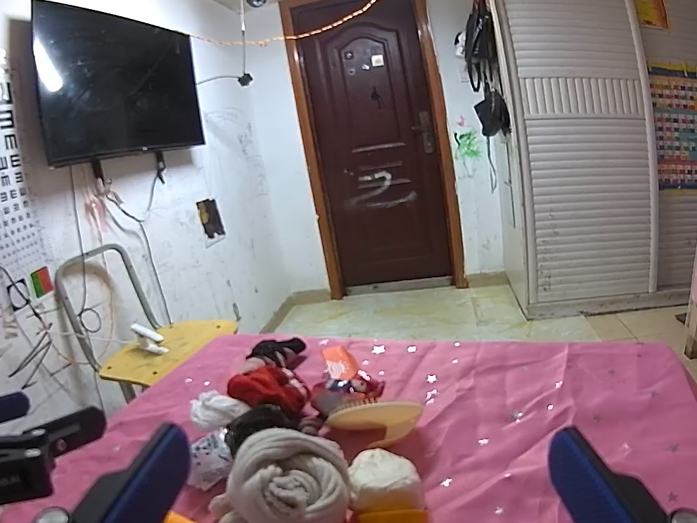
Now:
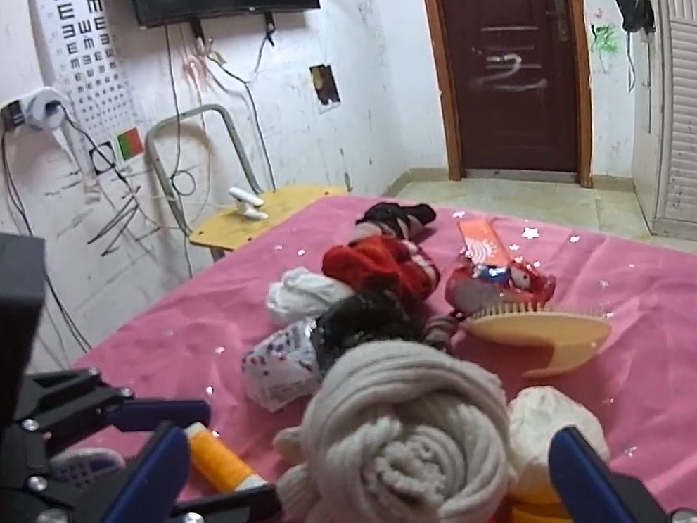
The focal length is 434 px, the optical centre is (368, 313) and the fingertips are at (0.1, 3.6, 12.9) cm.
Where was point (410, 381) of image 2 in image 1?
[282, 447]
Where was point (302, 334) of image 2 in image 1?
[218, 438]
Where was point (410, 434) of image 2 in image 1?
[286, 474]
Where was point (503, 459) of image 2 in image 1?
[342, 484]
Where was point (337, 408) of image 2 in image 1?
[245, 464]
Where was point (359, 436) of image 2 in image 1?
[258, 475]
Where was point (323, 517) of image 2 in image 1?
out of view
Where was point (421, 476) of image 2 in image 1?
[294, 490]
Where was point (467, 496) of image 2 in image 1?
[320, 501]
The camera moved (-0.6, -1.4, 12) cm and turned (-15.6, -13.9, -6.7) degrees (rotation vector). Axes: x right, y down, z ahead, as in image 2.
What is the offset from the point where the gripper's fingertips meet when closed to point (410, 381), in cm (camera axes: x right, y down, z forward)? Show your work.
Match in image 1: (282, 447)
Lens distortion: too large to triangulate
Depth ≈ 12.7 cm
Right of the camera = (x - centre x) * depth / focal length = (410 - 368) * 12.7 / 434 = 1.2 cm
Down from the camera = (y - centre y) * depth / focal length = (381 - 313) * 12.7 / 434 = 2.0 cm
From the fingertips = (right, down, depth) - fingertips = (1.2, 2.0, 12.7) - (0.1, 3.6, 12.9) = (1.1, -1.6, -0.2) cm
Would the fingertips close on that exact spot? maybe
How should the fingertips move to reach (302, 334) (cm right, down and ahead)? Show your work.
Match in image 1: (218, 438)
Lens distortion: too large to triangulate
Depth ≈ 23.7 cm
Right of the camera = (x - centre x) * depth / focal length = (302 - 368) * 23.7 / 434 = -3.6 cm
Down from the camera = (y - centre y) * depth / focal length = (334 - 313) * 23.7 / 434 = 1.1 cm
From the fingertips = (right, down, depth) - fingertips = (-3.6, 1.1, 23.7) - (0.1, 3.6, 12.9) = (-3.7, -2.5, 10.8) cm
Would the fingertips close on that exact spot? no
